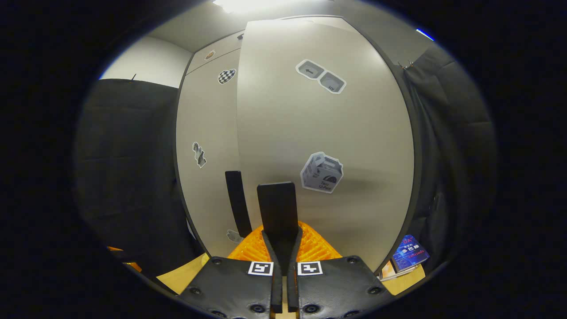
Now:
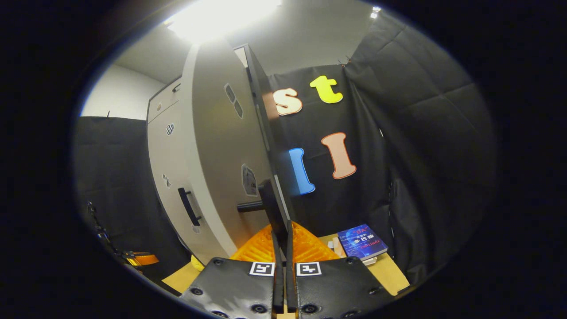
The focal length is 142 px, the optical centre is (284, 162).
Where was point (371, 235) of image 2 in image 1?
[416, 245]
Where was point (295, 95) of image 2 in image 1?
hidden
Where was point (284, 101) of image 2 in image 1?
hidden
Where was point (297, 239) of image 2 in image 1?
on the gripper
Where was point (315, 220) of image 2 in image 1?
hidden
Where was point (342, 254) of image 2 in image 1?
[387, 265]
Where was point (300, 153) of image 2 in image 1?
hidden
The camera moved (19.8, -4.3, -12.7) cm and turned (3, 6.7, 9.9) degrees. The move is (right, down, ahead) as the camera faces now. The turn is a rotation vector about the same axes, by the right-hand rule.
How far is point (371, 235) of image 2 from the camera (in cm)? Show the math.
Same point in image 1: (416, 245)
Lens distortion: too large to triangulate
Estimated depth ≈ 45.9 cm
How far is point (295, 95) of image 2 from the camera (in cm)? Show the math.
Same point in image 1: hidden, so can't triangulate
Estimated depth ≈ 76.9 cm
